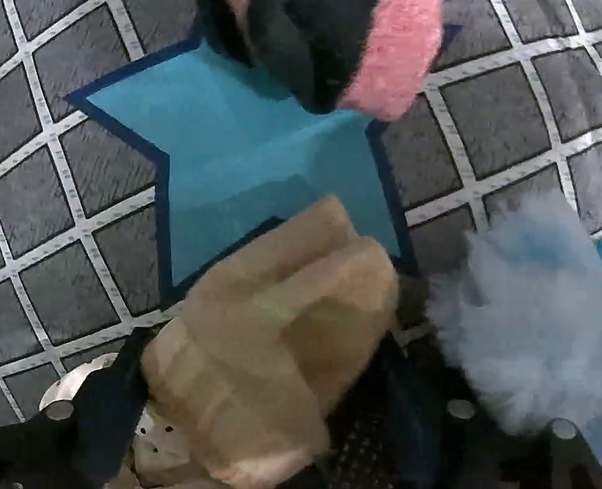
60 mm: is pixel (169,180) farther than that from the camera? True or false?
True
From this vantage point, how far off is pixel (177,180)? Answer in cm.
Around 10.0 cm.
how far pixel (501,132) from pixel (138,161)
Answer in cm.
That's roughly 10.6 cm.
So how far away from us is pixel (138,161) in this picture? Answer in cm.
Roughly 9.9 cm.
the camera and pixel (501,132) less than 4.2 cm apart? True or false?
False
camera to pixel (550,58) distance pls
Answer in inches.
It's roughly 3.7 in from the lens.
